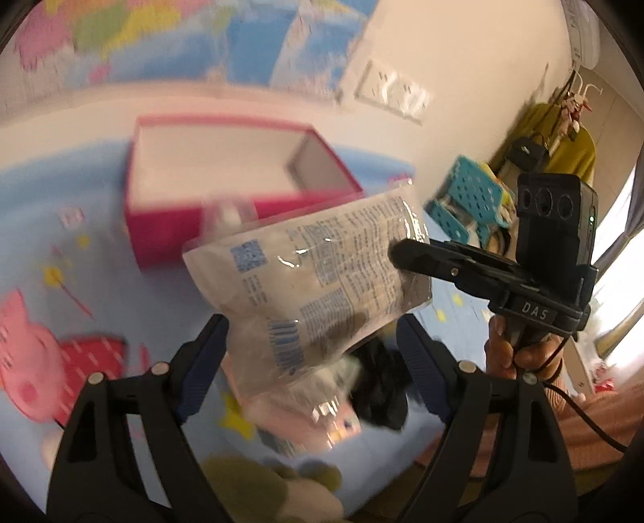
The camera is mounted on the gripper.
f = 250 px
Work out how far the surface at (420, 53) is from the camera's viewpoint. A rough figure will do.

The surface at (420, 53) sits about 37 centimeters away.

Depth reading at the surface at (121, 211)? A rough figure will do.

Roughly 26 centimeters from the viewpoint.

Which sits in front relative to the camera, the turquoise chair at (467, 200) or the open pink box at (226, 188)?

The open pink box is the nearer one.

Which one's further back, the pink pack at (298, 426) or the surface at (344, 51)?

The surface at (344, 51) is further away.

